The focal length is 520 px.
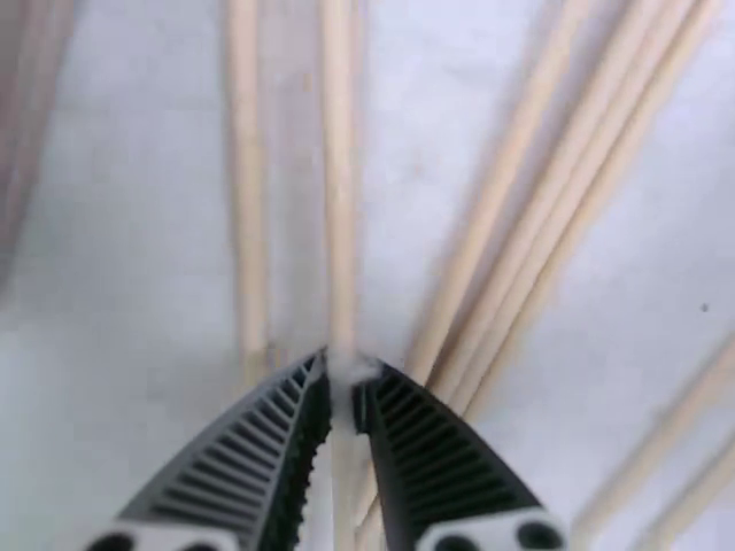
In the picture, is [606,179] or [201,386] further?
[201,386]

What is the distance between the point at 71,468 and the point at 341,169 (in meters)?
0.130

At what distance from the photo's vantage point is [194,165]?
0.370ft

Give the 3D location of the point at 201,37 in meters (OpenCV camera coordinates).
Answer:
(-0.030, -0.045, 0.101)

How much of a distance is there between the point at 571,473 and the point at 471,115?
116 millimetres

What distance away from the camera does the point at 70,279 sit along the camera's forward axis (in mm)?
130

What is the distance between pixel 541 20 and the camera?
3.91 inches

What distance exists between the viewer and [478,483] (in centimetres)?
9.1

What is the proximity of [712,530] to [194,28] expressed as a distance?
0.223 meters

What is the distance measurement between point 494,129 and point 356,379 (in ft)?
0.217

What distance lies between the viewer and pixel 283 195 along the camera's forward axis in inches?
4.54

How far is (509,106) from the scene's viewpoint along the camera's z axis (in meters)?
0.103

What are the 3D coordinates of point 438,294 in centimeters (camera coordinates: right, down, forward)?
(1.9, 0.6, 12.3)

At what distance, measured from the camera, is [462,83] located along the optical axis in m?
0.102

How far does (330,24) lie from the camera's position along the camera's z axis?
0.096 metres

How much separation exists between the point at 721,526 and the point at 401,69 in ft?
0.628

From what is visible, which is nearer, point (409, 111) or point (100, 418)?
point (409, 111)

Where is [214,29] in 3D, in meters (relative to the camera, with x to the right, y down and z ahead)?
(-0.027, -0.046, 0.100)

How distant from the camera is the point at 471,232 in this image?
4.49 inches

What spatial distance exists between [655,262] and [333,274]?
0.074 metres

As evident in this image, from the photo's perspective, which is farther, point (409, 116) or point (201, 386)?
point (201, 386)
